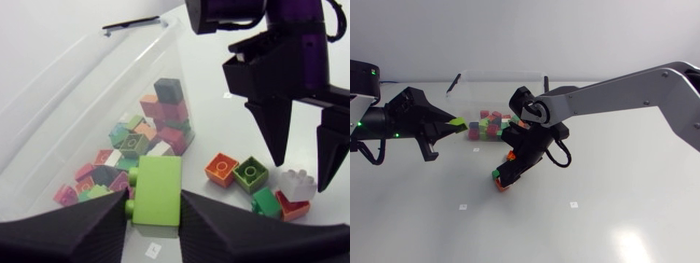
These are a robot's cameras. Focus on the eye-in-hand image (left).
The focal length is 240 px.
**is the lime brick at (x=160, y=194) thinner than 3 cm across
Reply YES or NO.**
YES

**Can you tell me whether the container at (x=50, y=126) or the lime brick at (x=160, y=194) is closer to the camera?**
lime brick

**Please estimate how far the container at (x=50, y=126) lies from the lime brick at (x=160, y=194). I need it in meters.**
0.286

